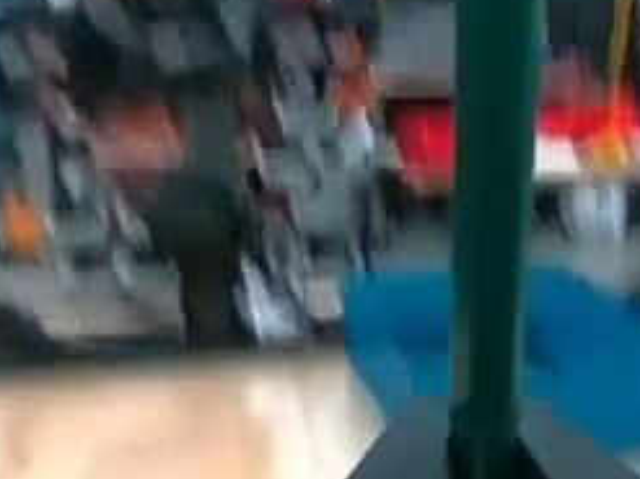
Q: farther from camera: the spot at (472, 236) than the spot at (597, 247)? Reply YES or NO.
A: NO.
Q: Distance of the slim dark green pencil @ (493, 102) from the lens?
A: Roughly 8 centimeters.
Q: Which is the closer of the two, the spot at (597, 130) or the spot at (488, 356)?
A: The spot at (488, 356).
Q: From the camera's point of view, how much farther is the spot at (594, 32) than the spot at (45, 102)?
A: Roughly 381 centimeters.
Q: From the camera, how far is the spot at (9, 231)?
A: Roughly 366 centimeters.
